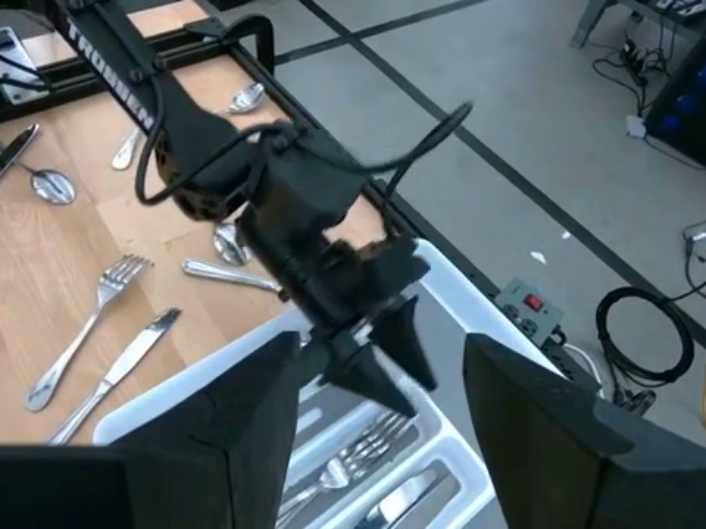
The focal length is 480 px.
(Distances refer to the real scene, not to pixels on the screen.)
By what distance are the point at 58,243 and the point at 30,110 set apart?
247mm

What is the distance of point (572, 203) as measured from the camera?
1909 mm

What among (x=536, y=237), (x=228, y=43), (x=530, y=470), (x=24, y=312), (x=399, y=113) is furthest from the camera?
(x=399, y=113)

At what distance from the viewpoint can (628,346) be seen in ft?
4.95

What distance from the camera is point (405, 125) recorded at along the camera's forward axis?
2.07 meters

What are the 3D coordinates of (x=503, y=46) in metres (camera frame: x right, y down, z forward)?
(0.794, -1.153, 2.534)

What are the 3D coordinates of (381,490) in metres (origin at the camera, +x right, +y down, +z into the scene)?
(0.026, 0.206, 0.433)

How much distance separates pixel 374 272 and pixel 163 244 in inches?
13.04

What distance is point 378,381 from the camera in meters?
0.36

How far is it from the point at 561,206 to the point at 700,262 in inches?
21.15

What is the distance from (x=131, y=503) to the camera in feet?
0.12

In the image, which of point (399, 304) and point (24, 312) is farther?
point (24, 312)

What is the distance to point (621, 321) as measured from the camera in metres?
1.55

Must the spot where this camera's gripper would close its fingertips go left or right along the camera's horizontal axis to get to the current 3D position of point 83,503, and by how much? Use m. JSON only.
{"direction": "left", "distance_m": 0.028}

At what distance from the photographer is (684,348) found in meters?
1.29

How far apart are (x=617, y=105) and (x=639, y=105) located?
0.12 metres

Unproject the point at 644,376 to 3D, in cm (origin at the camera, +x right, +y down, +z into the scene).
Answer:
(86.5, 33.4, 142.6)

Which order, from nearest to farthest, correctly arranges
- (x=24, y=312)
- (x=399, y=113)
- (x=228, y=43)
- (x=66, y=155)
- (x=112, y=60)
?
(x=112, y=60) < (x=24, y=312) < (x=66, y=155) < (x=228, y=43) < (x=399, y=113)

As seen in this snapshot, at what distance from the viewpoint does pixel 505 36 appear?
2.59 metres

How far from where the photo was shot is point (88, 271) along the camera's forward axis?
53.3cm

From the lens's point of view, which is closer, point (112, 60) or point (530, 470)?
point (530, 470)

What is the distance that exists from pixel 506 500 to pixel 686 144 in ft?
8.49

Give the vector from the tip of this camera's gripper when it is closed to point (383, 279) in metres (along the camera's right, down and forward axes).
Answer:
(0.014, -0.008, 0.235)

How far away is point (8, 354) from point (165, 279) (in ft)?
0.56

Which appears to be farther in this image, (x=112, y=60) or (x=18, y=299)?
(x=18, y=299)

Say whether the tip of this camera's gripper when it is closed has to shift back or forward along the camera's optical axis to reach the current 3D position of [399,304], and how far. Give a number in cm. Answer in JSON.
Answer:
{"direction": "forward", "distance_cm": 28.4}

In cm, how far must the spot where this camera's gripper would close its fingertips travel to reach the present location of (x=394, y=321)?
29.1
